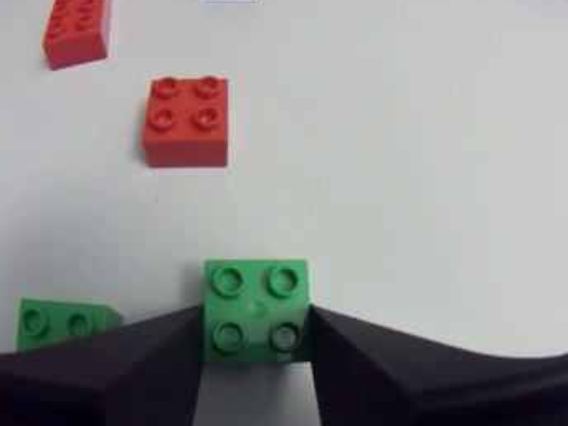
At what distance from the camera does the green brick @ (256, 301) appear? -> Maybe 0.106 meters.
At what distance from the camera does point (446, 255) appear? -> Maybe 0.145 meters.
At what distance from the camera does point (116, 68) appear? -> Maybe 0.162 meters.
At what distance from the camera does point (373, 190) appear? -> Maybe 0.152 meters.
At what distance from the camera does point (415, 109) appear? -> Maybe 0.176 meters.
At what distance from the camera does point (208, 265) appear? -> Maybe 0.108 meters.
